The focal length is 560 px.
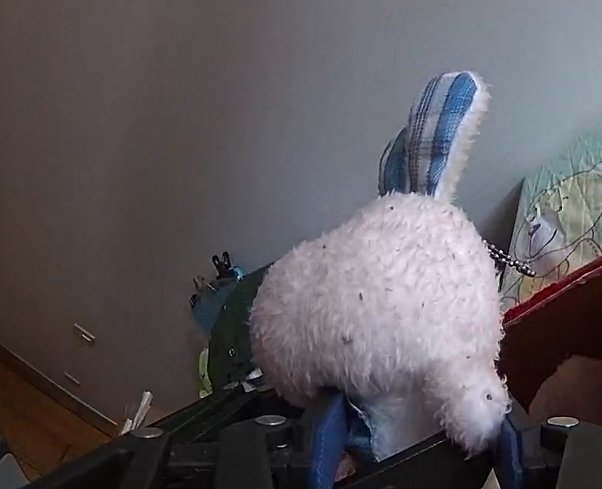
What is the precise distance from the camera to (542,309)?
0.294 m

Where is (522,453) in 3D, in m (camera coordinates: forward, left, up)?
(0.089, -0.038, -0.037)

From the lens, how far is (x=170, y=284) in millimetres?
1323

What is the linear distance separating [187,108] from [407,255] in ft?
2.770

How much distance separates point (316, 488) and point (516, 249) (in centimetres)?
59.1

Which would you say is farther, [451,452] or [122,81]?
[122,81]

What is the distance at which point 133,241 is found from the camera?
1.253m

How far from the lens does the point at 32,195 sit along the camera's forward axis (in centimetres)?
130.9

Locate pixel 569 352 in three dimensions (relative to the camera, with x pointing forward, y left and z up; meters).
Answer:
(0.300, -0.156, -0.064)

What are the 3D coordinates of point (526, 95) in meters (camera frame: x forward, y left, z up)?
(0.650, -0.276, 0.190)

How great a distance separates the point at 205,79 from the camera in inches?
33.25

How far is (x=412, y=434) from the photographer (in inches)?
4.58

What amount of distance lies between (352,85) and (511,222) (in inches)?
12.19

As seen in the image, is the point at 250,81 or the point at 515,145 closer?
the point at 515,145

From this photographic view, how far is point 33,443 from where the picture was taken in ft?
7.555

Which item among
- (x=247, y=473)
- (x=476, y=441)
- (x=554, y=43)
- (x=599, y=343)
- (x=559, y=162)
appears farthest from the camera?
(x=559, y=162)

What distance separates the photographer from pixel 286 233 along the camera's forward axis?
1.021 metres

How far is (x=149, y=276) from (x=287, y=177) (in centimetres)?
56.6

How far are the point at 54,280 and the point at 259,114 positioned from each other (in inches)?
41.83

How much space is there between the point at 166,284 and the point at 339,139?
2.224ft

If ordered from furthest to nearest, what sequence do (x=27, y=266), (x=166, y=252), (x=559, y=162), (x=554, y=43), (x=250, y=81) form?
1. (x=27, y=266)
2. (x=166, y=252)
3. (x=250, y=81)
4. (x=559, y=162)
5. (x=554, y=43)

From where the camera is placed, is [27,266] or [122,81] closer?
[122,81]

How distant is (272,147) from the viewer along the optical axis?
0.889m
